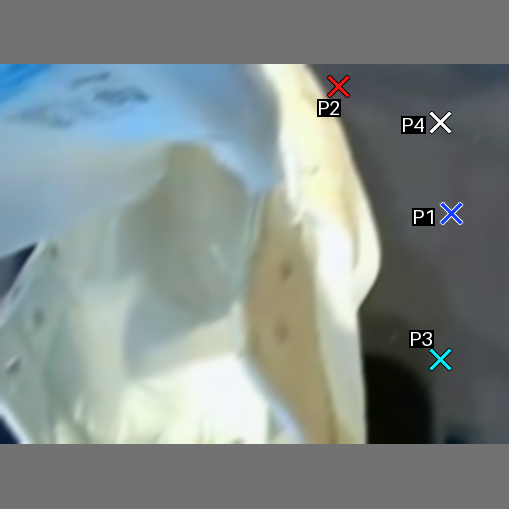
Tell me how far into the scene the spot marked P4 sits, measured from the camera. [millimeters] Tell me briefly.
It's 191 mm away.
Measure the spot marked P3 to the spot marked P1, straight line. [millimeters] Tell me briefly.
That's roughly 73 mm.
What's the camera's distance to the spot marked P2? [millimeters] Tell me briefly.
Depth: 215 mm.
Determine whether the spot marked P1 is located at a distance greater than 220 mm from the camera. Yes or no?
no
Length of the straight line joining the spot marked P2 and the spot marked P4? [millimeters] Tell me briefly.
Roughly 65 mm in a straight line.
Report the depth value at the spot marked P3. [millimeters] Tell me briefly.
The spot marked P3 sits about 152 mm away.
